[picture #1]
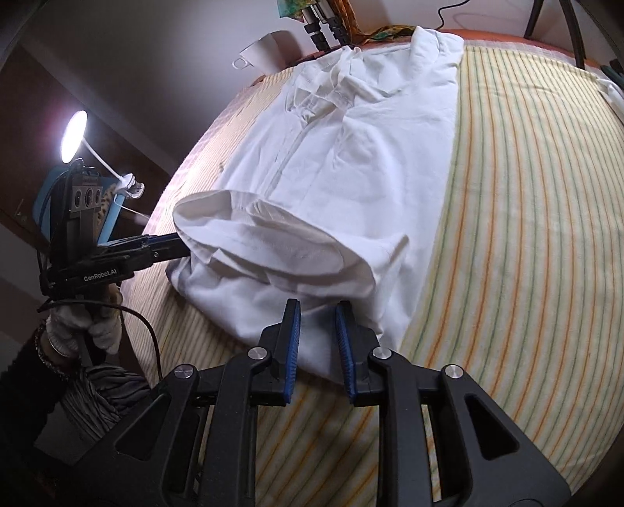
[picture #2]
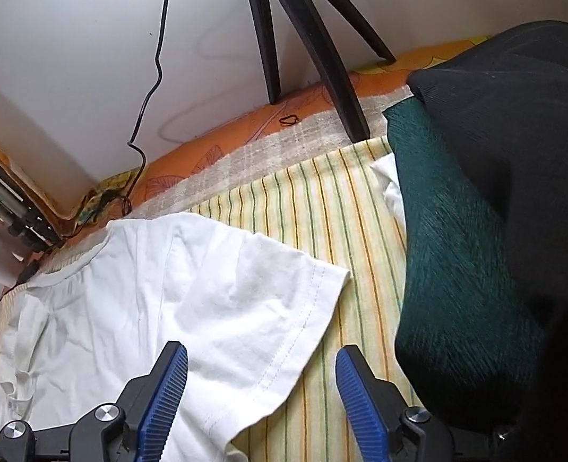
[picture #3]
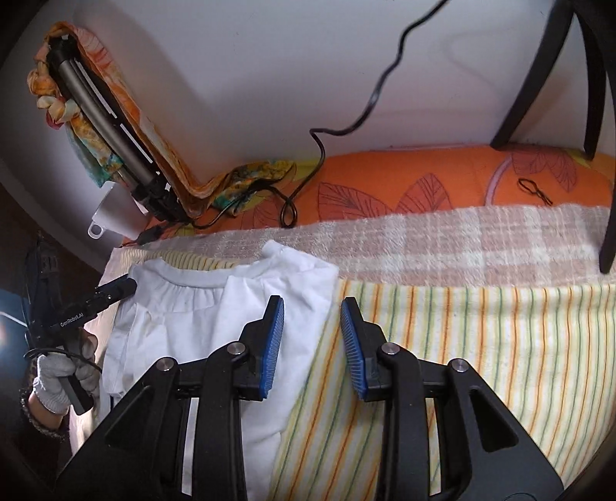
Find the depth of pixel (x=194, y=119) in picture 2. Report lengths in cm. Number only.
32.5
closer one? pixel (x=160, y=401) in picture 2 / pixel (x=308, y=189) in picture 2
pixel (x=160, y=401) in picture 2
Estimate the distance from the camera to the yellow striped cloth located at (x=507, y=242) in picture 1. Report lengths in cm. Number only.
9.7
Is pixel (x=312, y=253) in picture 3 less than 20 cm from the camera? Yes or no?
yes
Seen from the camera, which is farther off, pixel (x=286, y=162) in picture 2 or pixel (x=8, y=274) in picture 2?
pixel (x=8, y=274) in picture 2
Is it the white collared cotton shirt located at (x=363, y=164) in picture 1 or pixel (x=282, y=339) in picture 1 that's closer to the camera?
pixel (x=282, y=339) in picture 1
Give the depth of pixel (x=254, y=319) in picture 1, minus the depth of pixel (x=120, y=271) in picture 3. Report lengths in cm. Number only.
-16.4
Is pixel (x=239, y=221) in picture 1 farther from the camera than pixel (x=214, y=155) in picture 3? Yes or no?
no
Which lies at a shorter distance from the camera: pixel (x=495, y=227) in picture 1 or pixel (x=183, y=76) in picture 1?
pixel (x=495, y=227) in picture 1
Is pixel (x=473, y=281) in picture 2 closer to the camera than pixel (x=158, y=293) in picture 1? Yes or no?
yes
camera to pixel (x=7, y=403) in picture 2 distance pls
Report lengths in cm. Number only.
21.7
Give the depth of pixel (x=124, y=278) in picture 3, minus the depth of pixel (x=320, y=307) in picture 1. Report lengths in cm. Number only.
11.7
